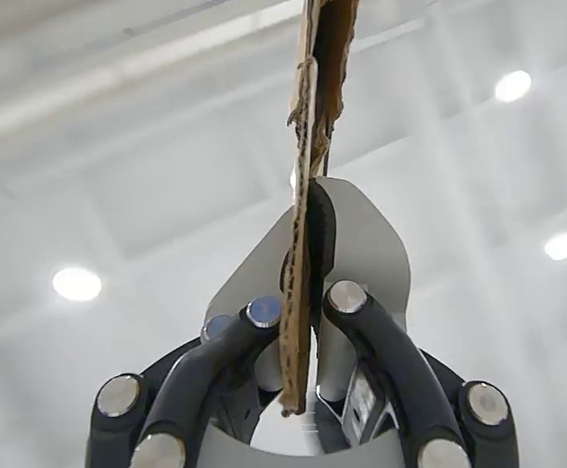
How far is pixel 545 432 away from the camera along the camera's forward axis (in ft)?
11.34

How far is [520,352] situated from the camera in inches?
131.85

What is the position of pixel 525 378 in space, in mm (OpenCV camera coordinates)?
(2183, 1359, 3385)

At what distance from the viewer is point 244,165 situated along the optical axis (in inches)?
125.08

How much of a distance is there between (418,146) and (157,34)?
219.6 cm

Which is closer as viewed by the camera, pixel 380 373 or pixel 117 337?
pixel 380 373

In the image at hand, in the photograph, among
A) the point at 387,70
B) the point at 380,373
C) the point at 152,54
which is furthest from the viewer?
the point at 387,70

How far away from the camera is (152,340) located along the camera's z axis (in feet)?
10.81

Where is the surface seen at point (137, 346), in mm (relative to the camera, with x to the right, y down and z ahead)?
(-1214, 919, 3298)

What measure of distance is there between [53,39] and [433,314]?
376.2cm

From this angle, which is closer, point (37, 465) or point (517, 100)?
point (517, 100)

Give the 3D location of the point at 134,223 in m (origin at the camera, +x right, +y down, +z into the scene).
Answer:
(-1.248, -0.080, 3.237)

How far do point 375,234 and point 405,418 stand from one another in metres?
0.05

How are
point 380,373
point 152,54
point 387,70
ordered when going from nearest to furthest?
1. point 380,373
2. point 152,54
3. point 387,70

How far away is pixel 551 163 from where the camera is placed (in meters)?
3.07

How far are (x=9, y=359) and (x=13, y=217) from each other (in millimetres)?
1146

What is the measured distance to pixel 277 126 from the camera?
3.16 m

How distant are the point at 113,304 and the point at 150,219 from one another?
29.27 inches

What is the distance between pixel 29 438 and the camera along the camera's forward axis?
332.2 centimetres

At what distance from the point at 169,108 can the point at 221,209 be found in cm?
92.2

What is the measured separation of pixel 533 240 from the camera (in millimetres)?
3183

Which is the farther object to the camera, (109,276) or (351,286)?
(109,276)

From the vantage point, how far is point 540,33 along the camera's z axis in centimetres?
290.0
